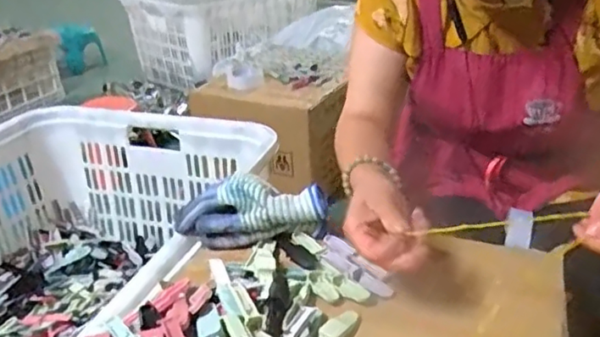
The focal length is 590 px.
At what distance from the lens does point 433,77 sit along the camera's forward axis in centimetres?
87.6

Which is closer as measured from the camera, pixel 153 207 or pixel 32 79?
pixel 153 207

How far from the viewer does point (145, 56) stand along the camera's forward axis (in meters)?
2.64

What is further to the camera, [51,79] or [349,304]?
[51,79]

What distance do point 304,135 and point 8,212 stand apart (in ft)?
2.42

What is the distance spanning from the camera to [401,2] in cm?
84.6

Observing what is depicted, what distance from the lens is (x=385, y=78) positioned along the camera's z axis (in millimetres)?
884

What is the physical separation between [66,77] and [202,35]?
32.04 inches

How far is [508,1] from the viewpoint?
2.665ft

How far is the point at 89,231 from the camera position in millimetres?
1378

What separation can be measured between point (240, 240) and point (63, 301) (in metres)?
0.60

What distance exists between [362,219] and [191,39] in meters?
1.90

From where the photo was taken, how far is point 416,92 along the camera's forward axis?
890mm

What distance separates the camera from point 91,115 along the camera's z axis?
1291 millimetres

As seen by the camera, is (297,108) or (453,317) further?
(297,108)

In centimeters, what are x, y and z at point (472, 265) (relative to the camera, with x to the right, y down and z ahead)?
(20.5, 11.5, 70.4)

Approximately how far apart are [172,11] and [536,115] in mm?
1775

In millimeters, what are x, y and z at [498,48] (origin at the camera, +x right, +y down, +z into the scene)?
(281, -169, 838)

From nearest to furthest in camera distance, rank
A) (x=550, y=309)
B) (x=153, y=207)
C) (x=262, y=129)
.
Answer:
1. (x=550, y=309)
2. (x=262, y=129)
3. (x=153, y=207)

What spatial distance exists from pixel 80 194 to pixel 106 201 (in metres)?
0.06

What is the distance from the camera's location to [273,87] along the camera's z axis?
167.7cm

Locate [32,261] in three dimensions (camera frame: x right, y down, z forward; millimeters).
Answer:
(-561, 195, 1243)

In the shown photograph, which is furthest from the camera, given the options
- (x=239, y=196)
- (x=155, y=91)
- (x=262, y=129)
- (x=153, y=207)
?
(x=155, y=91)
